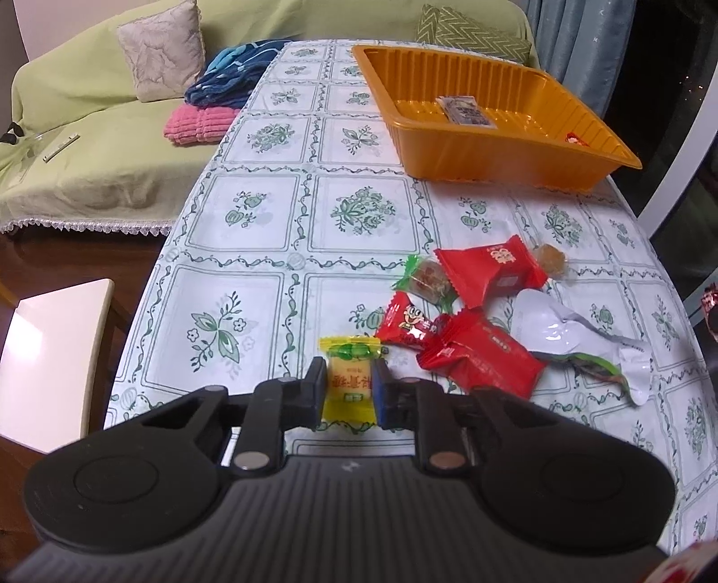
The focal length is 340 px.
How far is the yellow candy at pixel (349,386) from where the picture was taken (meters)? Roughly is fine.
It's 0.16 m away.

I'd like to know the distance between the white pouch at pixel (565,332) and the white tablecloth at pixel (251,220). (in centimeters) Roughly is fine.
Best guess: 22 cm.

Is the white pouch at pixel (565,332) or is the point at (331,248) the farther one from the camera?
The point at (331,248) is more distant.

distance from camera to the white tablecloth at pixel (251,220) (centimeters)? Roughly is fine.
Roughly 23 cm from the viewpoint.

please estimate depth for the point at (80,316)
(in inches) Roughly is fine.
The point at (80,316) sits about 21 in away.

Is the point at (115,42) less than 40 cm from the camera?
no

